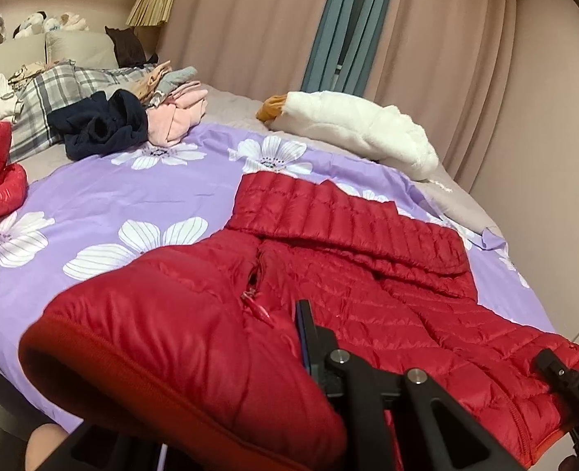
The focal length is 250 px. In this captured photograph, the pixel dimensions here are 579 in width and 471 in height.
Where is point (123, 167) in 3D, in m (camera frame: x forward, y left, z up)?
(0.459, 0.365, 0.155)

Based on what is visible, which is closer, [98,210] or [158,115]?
[98,210]

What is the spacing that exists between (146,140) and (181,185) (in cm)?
27.9

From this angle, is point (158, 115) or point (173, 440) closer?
point (173, 440)

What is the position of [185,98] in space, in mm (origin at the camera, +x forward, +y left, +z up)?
(647, 311, 419)

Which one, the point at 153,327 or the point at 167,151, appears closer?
the point at 153,327

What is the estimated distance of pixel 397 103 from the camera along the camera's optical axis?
1194mm

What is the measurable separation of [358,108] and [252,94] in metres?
0.858

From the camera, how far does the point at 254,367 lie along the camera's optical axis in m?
0.070

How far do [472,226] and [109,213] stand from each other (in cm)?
91.3

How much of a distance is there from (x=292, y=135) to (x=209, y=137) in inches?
9.58

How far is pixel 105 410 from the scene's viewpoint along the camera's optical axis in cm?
4.4

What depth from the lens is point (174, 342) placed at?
65 mm

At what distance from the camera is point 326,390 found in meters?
0.072

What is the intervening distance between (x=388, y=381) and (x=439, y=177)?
102.0 centimetres

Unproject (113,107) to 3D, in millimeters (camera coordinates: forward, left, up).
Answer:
(512, 484, 360)

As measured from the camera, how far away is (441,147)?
1263 millimetres

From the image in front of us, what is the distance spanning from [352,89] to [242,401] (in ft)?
4.783

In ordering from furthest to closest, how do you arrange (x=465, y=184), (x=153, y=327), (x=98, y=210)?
(x=465, y=184), (x=98, y=210), (x=153, y=327)

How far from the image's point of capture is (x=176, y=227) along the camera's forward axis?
0.339 m

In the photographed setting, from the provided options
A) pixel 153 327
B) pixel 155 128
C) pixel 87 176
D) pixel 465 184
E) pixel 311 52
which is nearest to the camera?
pixel 153 327

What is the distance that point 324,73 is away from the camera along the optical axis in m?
1.175

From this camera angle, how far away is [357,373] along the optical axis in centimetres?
7.5
